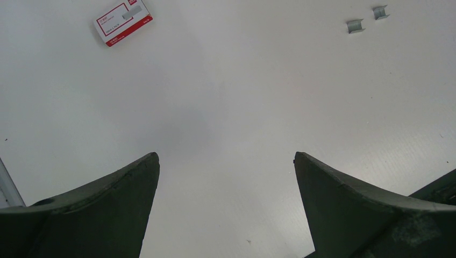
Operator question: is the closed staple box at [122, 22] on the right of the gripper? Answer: No
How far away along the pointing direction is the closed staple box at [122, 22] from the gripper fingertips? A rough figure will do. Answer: 21 cm in the pointing direction.
